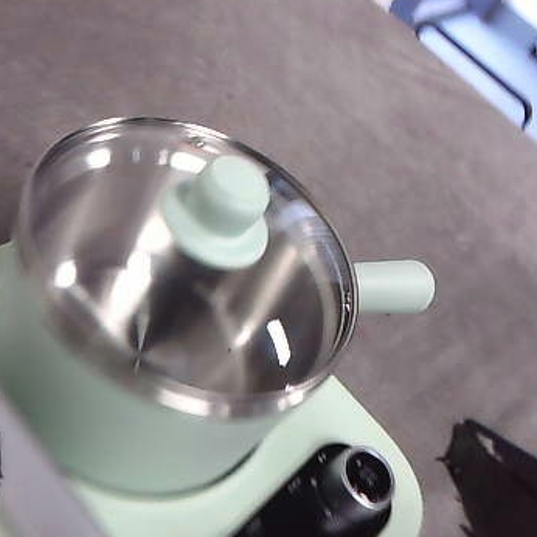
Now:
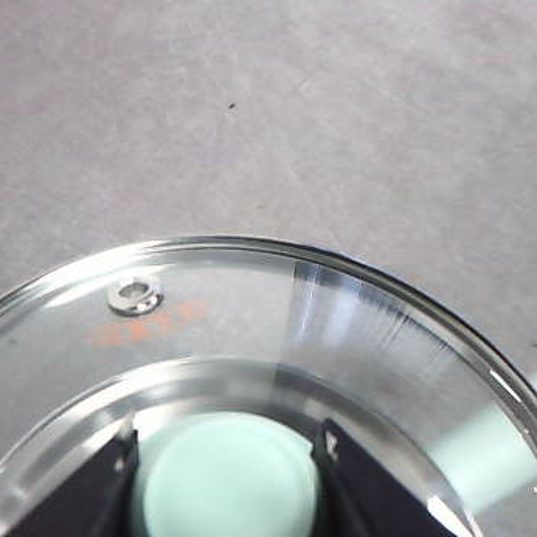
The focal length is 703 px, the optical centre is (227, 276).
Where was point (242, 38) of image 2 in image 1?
[249, 61]
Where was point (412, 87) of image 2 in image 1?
[354, 140]
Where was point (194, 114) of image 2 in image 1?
[201, 89]
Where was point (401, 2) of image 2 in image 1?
[362, 90]
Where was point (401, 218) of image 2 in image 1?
[322, 208]
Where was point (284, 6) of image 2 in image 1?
[283, 57]
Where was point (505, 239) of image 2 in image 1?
[386, 249]
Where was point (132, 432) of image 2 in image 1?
moved
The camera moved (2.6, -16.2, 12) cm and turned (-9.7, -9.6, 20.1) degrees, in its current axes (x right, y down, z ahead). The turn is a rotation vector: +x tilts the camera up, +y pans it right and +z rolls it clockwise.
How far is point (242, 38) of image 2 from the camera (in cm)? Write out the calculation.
Same point in image 1: (249, 61)
Lens distortion: small
Without the rotation = (249, 61) rotated by (9.7, 9.6, -20.1) degrees = (268, -94)
Shift in y = -94 − 38 = -132 px
Pixels from centre = -94 − 276 = -370 px
Depth = (focal length × move down − pixels from centre × move ahead) ÷ shift = (703 × (-16.2) − (-370) × 12) ÷ (-132) = (-11388.6 − (-4440)) ÷ (-132) = -6948.6 ÷ (-132) = 52.6 cm
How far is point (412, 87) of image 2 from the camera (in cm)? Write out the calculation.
Same point in image 1: (354, 140)
Lens distortion: small
Without the rotation = (354, 140) rotated by (9.7, 9.6, -20.1) degrees = (406, -57)
Shift in y = -57 − 87 = -144 px
Pixels from centre = -57 − 276 = -333 px
Depth = (focal length × move down − pixels from centre × move ahead) ÷ shift = (703 × (-16.2) − (-333) × 12) ÷ (-144) = (-11388.6 − (-3996)) ÷ (-144) = -7392.6 ÷ (-144) = 51.3 cm
